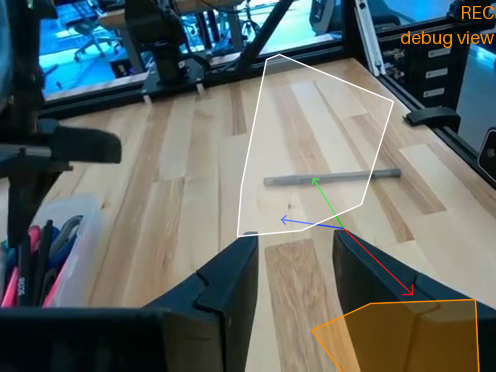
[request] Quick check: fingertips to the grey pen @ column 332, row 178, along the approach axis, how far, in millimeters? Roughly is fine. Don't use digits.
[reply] two hundred sixty-eight millimetres
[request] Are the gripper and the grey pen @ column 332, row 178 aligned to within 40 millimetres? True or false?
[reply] false
